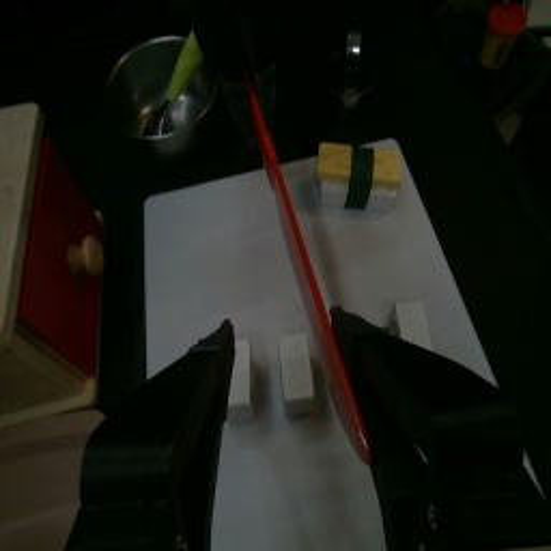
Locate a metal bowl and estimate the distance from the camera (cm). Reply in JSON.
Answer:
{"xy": [153, 89], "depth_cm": 39.1}

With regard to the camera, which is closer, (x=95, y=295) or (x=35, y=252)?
(x=35, y=252)

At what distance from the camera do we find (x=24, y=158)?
0.23 m

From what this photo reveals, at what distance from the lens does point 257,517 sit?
0.24 m

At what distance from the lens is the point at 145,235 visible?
332mm

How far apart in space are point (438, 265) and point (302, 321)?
13.4 centimetres

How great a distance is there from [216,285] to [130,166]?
0.15 meters

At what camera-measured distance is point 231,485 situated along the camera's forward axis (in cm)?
24.8

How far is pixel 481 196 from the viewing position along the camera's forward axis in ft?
1.11

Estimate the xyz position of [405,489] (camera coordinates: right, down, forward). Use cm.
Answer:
(3.9, 4.8, 10.2)

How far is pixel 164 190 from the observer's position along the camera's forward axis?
1.155ft

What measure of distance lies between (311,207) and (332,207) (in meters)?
0.02

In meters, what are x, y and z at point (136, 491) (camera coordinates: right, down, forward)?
(-0.029, 0.033, 0.069)

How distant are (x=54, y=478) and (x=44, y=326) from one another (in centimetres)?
9.9

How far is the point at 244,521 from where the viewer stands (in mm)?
239

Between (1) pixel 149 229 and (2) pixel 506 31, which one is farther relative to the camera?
(2) pixel 506 31

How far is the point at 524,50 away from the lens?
0.68 m

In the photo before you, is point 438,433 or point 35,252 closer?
point 438,433
